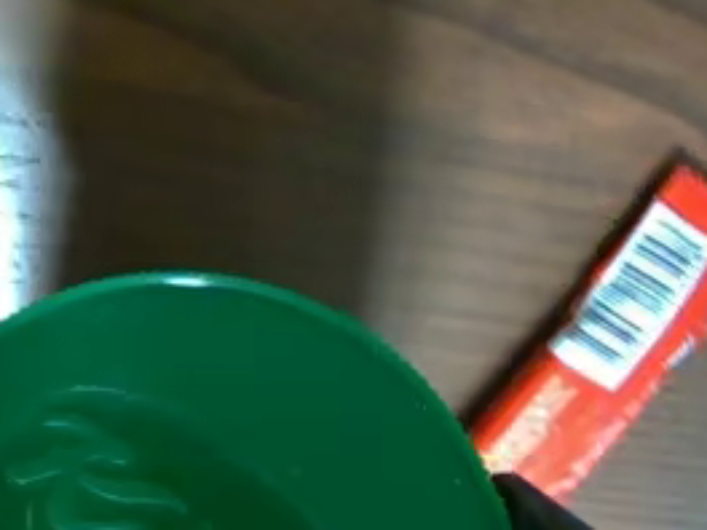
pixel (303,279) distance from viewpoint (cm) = 16.2
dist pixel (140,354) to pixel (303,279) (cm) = 8.5
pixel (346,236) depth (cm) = 16.0
